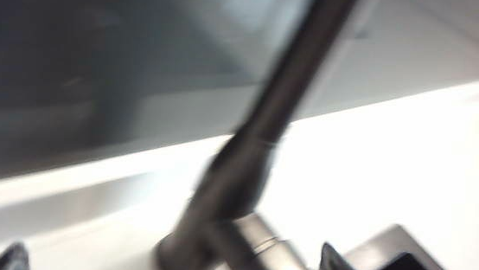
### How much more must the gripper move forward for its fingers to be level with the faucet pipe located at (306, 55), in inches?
roughly 3.9 in

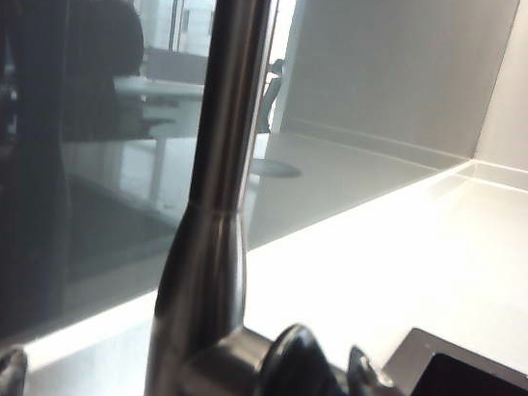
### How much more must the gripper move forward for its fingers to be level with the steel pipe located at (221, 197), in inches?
roughly 3.5 in

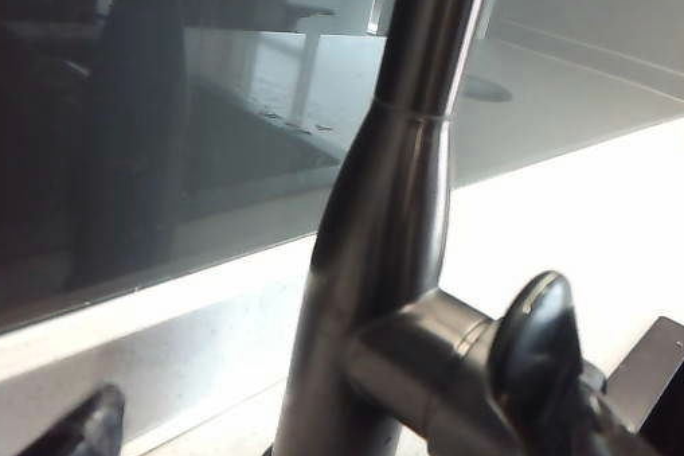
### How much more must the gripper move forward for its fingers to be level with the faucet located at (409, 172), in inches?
roughly 3.2 in

